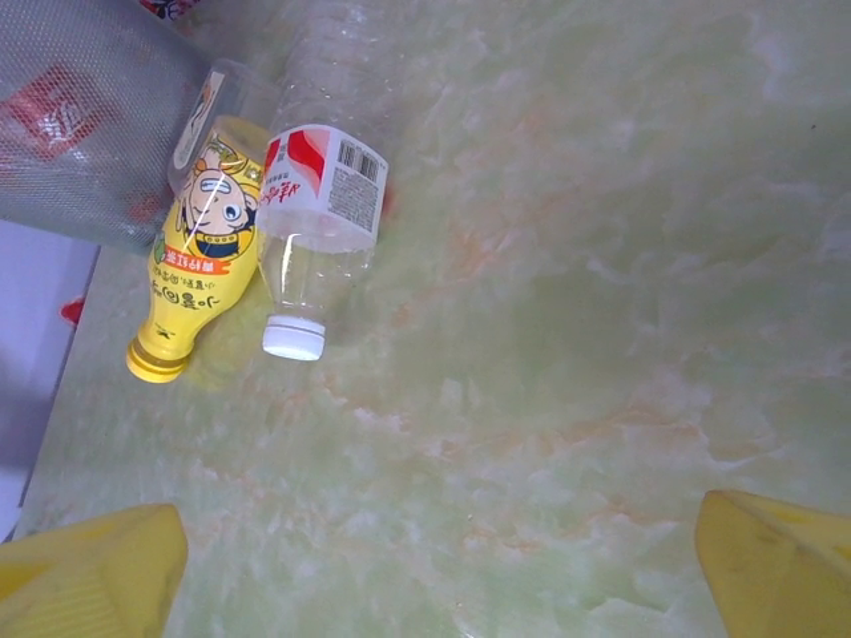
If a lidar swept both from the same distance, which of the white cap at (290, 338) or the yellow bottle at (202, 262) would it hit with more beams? the yellow bottle
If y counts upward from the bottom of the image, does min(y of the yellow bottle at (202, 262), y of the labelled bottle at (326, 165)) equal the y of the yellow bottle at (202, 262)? yes
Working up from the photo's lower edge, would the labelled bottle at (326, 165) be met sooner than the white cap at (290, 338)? no
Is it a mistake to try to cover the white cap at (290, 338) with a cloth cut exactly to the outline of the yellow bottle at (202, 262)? no
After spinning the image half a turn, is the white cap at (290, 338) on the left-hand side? no
